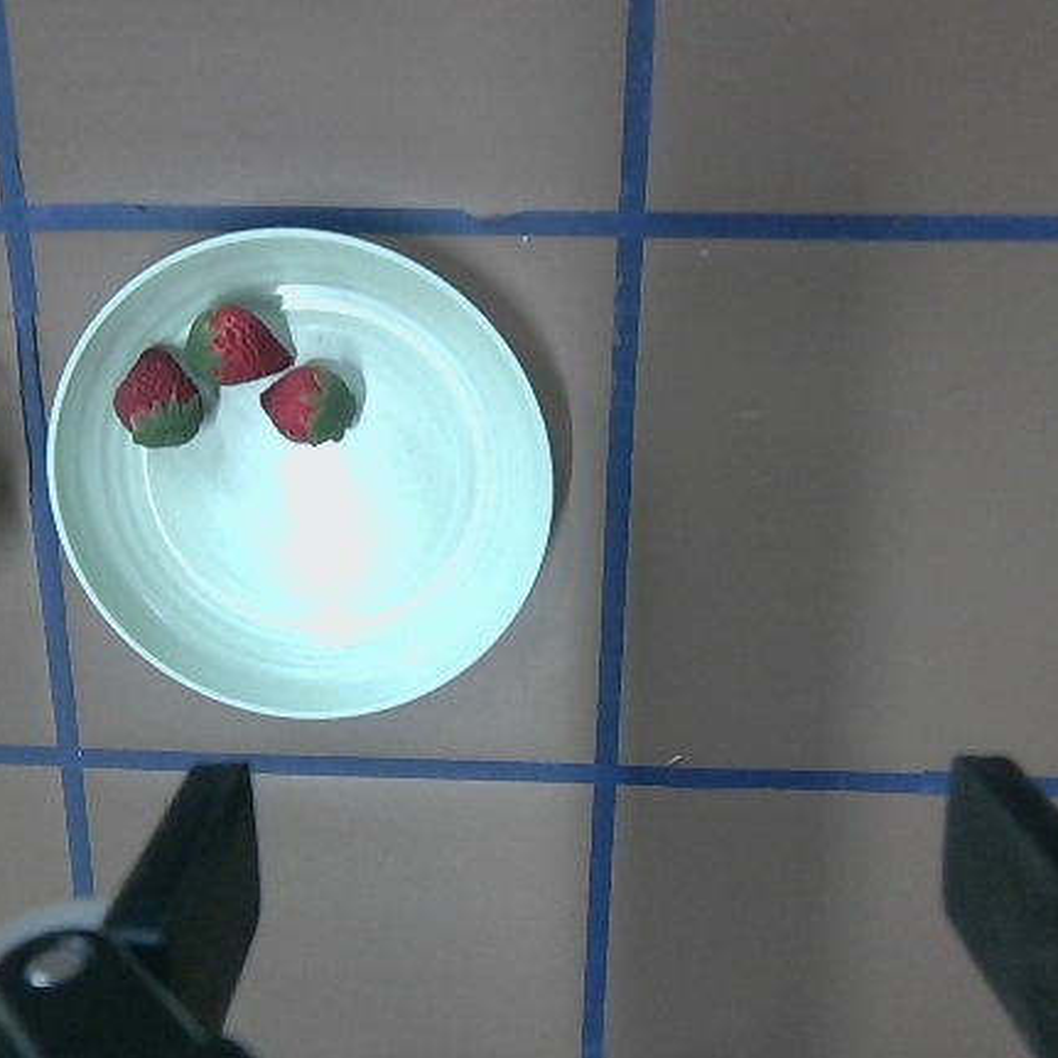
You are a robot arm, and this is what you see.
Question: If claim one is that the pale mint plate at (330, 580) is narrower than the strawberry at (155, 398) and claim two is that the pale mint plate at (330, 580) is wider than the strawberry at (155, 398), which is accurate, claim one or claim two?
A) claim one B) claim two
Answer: B

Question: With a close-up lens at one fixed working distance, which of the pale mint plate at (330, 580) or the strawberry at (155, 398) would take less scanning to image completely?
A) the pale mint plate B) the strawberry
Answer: B

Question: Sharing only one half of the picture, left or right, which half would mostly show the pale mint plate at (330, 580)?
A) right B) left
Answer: B

